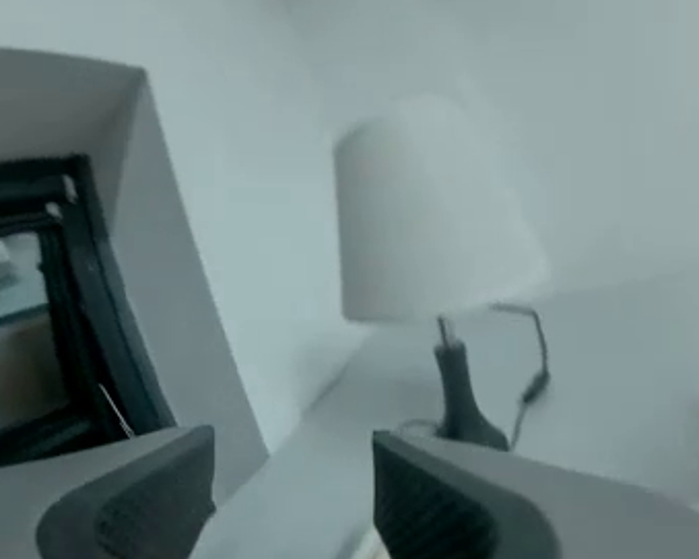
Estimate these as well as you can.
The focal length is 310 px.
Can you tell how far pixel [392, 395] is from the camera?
The z-distance from the camera to pixel [392, 395] is 51.2 centimeters.
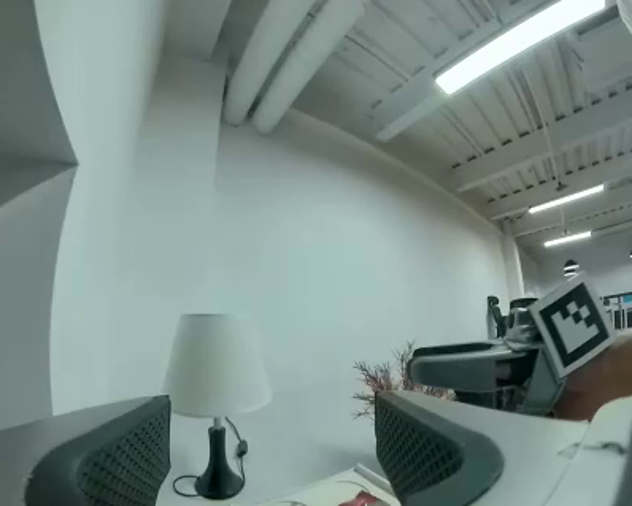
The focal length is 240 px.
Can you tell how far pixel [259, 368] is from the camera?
The z-distance from the camera to pixel [259, 368] is 38.9 centimeters.
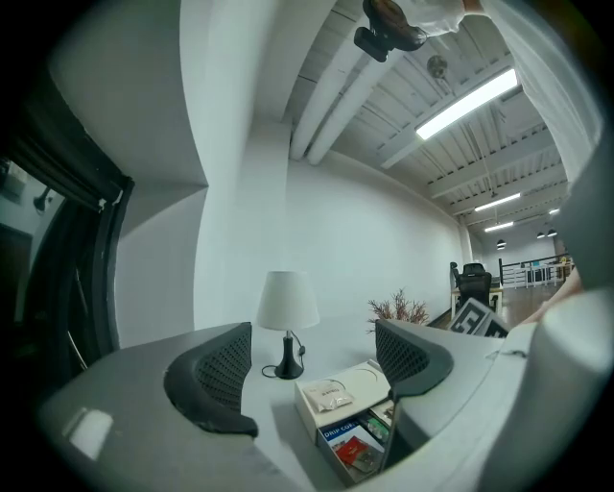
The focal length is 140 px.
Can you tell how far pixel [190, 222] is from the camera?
The z-distance from the camera to pixel [190, 222] is 33.3 centimeters.
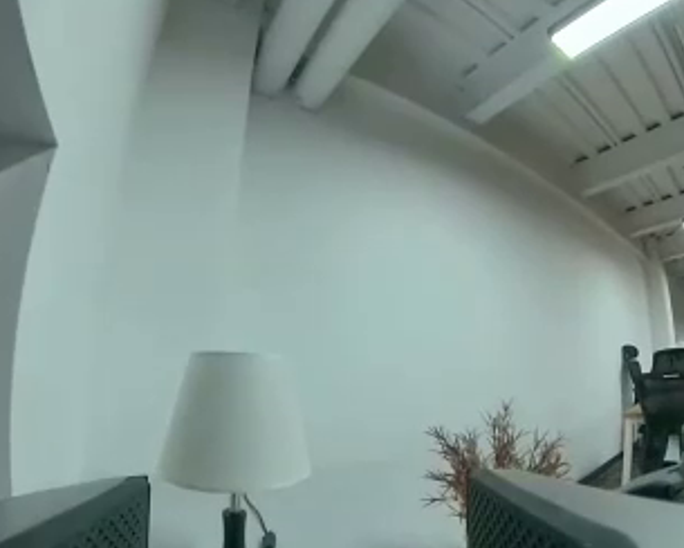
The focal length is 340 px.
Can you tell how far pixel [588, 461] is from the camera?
The z-distance from the camera to pixel [588, 461] is 203.2 centimeters.
